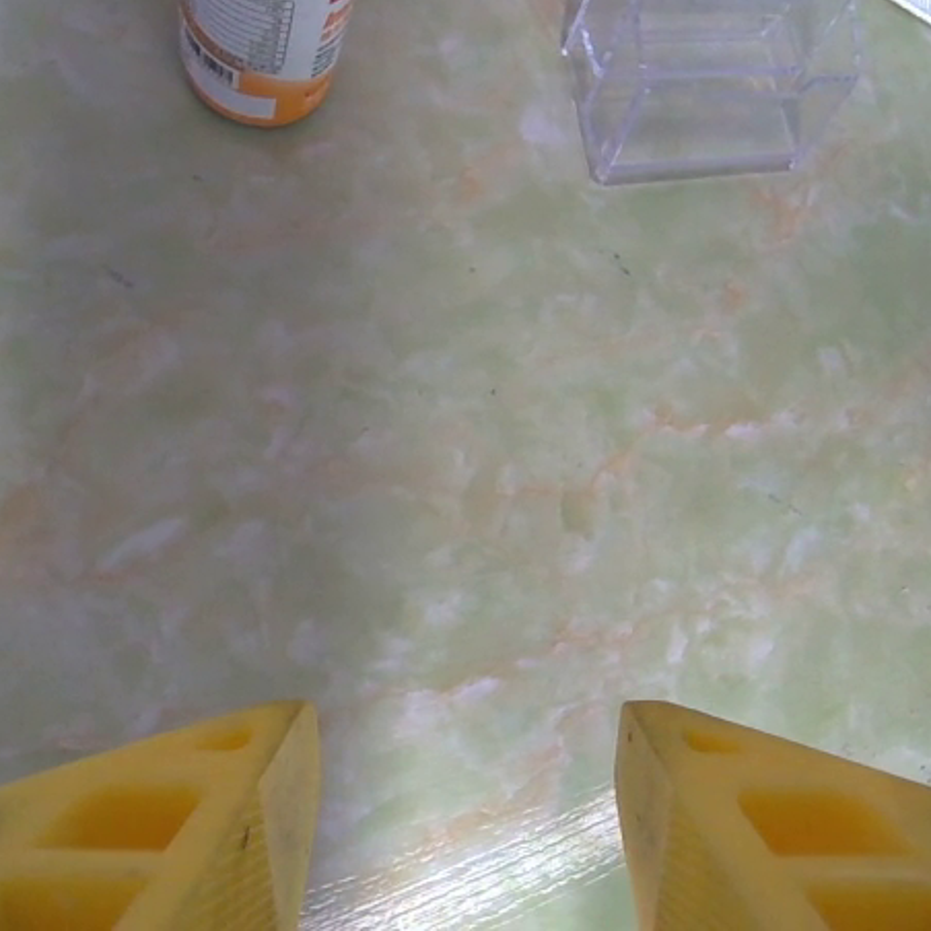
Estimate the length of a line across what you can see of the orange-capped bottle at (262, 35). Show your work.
Physical size ≈ 5.4 cm
Endpoints: (180, 35), (345, 35)
Size in pixels = 345 − 180 = 165 px
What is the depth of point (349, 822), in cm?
26.9
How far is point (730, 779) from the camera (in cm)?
7.1
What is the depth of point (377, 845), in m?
0.271
